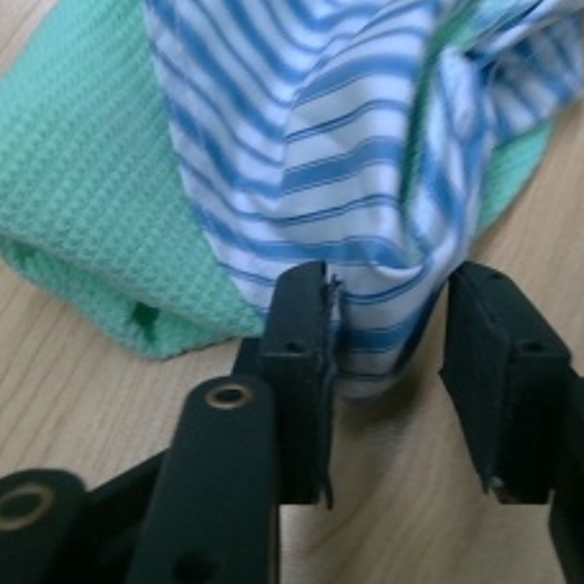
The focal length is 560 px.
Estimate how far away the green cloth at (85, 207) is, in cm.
11.4
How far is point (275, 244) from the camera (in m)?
0.10
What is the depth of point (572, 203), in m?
0.13
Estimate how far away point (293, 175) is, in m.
0.10
